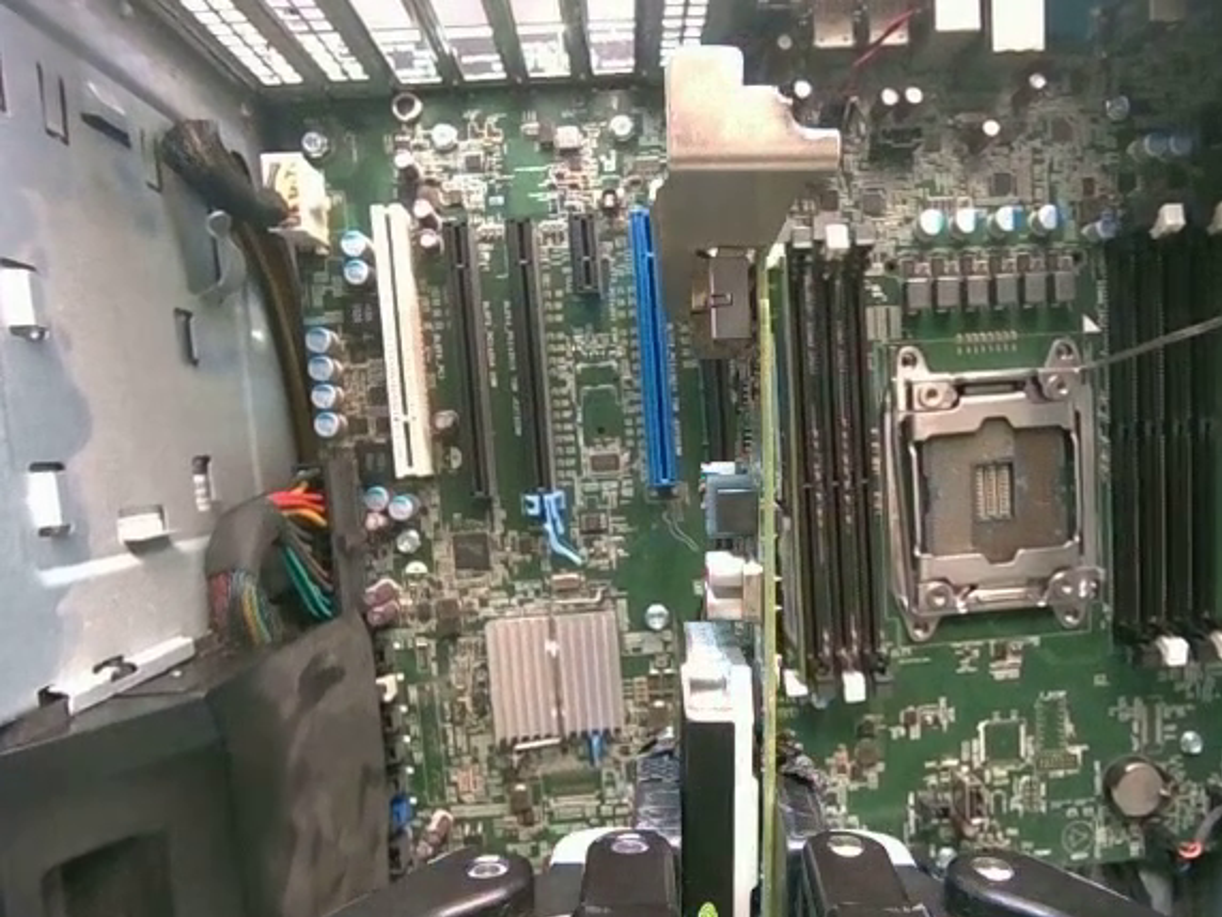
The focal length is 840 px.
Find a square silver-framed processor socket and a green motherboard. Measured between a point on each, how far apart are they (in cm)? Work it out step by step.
Square silver-framed processor socket: at (994, 482), depth ≈ 29.5 cm
Green motherboard: at (580, 428), depth ≈ 28.6 cm
Difference in the image plane ≈ 14.5 cm
Depth difference = 29.5 - 28.6 = 0.9 cm
Total distance = √(difference in the image plane² + depth difference²) = √(14.5² + 0.9²) = 14.5 cm
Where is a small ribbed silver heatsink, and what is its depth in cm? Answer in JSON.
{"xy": [552, 674], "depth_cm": 28.9}
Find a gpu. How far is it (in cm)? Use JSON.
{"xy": [727, 738], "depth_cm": 12.3}
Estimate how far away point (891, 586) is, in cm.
29.6
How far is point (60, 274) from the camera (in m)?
0.172
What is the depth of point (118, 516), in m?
0.185
